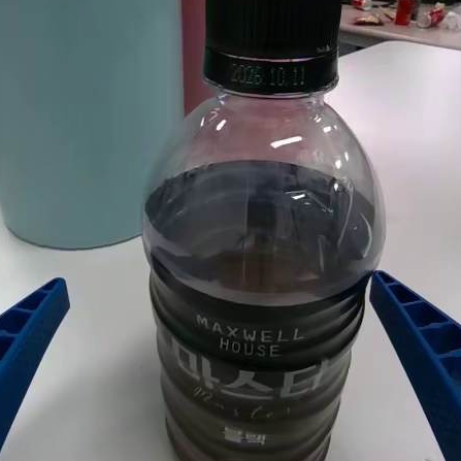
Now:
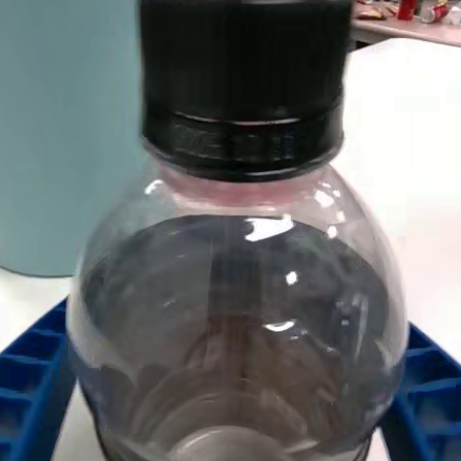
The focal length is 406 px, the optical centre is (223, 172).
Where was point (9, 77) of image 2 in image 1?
[43, 69]
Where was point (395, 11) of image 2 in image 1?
[392, 17]
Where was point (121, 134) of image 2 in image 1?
[136, 121]
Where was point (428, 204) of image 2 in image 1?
[416, 189]
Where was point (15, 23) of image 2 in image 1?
[50, 22]
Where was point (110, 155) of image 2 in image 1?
[127, 139]
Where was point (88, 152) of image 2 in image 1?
[108, 136]
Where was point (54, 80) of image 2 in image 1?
[80, 72]
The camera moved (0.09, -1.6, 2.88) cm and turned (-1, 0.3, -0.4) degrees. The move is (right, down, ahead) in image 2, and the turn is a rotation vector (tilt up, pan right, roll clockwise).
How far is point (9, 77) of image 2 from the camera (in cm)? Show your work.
Match in image 1: (43, 69)
Lens distortion: small
Corrected for the turn = (43, 69) rotated by (1, -0.3, 0.4) degrees = (40, 60)
Parallax in x = 40 - 9 = 31 px
Pixels from centre = 40 - 223 = -183 px
Depth = (focal length * move right - pixels from centre * move ahead) / parallax = (406 * 0.09 - (-183) * 2.88) / 31 = (36.54 - (-527.04)) / 31 = 563.58 / 31 = 18.2 cm
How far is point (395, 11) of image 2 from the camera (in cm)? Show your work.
Match in image 1: (392, 17)
Lens distortion: small
Corrected for the turn = (392, 17) rotated by (1, -0.3, 0.4) degrees = (392, 10)
Parallax in x = 392 - 395 = -3 px, too small to triangulate
Depth by eye ≈ 160.5 cm
